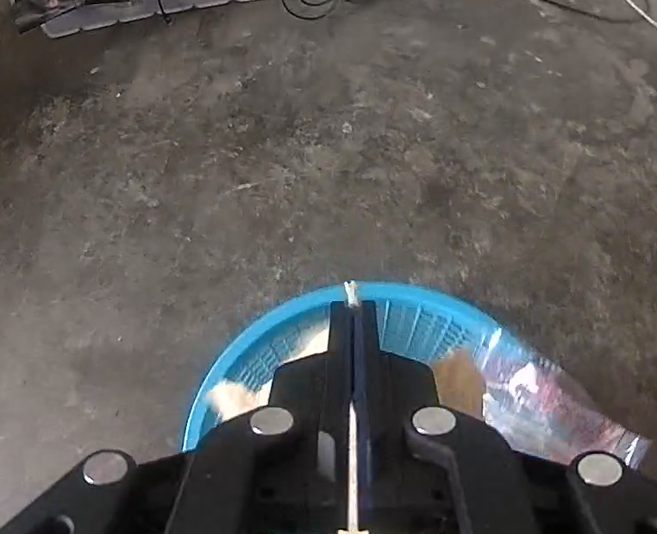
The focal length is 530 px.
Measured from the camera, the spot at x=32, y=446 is 0.53 meters away.
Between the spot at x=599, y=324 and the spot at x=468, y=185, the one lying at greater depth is the spot at x=468, y=185.
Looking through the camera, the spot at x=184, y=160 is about 0.70 meters away.
